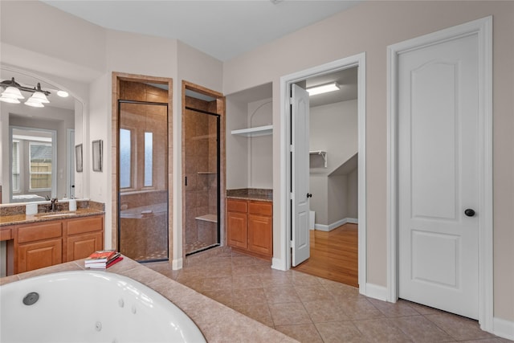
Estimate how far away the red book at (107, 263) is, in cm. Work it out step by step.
Edge pixels: (84, 266), (123, 259)
Actual size ≈ 28.6 cm
Apparent size = √((123 − 84)² + (266 − 259)²) = 40 px
Focal length ≈ 240 px
Distance from the camera = focal length × actual size ÷ apparent size = 240 × 28.6 ÷ 40 = 171.6 cm
